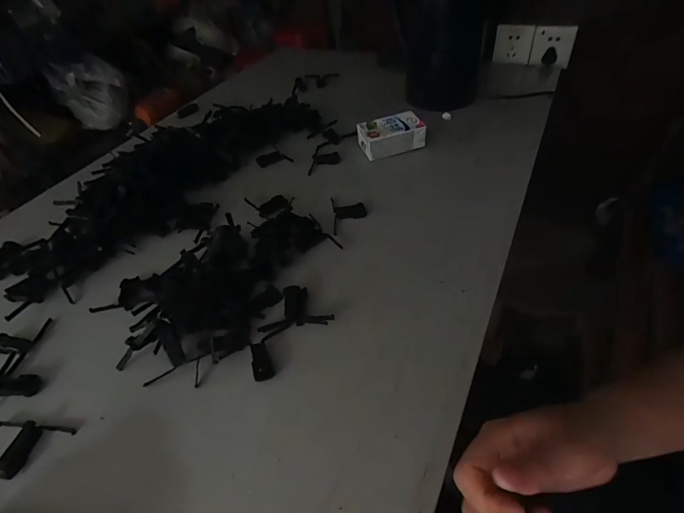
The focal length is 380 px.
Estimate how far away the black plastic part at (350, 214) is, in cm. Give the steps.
Edge pixels: (333, 199), (333, 235)
Real size ≈ 5.4 cm
Size in pixels = 235 − 199 = 36 px
Depth = focal length × real size ÷ size in pixels = 380 × 5.4 ÷ 36 = 57.0 cm
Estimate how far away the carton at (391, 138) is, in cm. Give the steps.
Edge pixels: (358, 144), (426, 126)
Real size ≈ 12.3 cm
Size in pixels = √((426 − 358)² + (144 − 126)²) = 70 px
Depth = focal length × real size ÷ size in pixels = 380 × 12.3 ÷ 70 = 66.8 cm
